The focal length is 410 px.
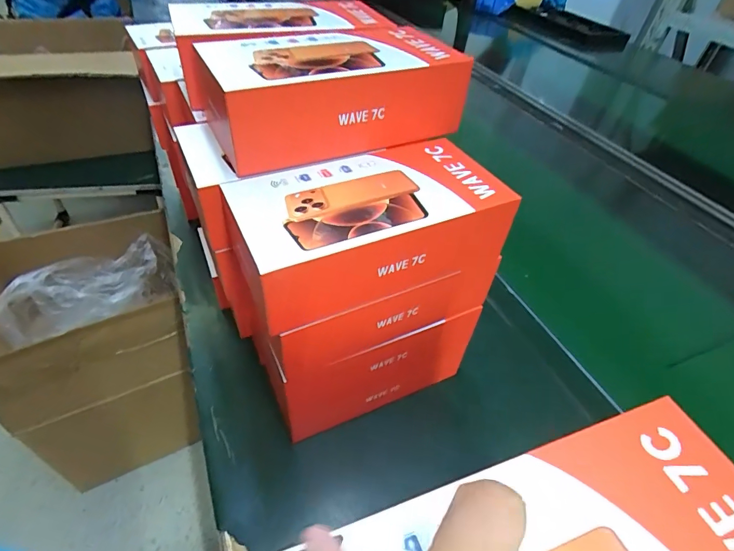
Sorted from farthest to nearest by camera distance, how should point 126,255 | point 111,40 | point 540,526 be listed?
point 111,40 → point 126,255 → point 540,526

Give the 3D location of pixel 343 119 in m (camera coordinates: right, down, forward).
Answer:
(-0.016, -0.107, 0.279)

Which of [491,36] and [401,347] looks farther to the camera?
[491,36]

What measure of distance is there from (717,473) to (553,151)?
3.306ft

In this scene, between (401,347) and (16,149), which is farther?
(16,149)

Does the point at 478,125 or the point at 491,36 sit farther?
the point at 491,36

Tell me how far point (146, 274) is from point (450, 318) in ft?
2.860

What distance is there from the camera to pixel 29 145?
1.312m

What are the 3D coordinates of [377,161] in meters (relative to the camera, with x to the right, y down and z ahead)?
(0.008, -0.082, 0.297)

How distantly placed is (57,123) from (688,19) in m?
2.611

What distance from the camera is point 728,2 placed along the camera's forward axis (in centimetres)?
183.6

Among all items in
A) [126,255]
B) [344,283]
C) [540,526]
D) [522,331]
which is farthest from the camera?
[126,255]

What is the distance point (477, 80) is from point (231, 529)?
119.6 cm

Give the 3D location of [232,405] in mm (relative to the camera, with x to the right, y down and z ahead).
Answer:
(-133, 129, 401)

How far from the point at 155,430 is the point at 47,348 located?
1.202ft

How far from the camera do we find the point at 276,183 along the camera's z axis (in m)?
0.270

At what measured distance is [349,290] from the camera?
0.832 ft

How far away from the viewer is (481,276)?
12.73 inches

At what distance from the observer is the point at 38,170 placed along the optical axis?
1336 millimetres

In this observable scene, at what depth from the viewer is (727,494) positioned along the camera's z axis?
14.7 centimetres

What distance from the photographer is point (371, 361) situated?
1.088ft

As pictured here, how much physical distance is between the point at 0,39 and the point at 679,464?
225.4 cm

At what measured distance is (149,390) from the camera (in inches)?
36.58
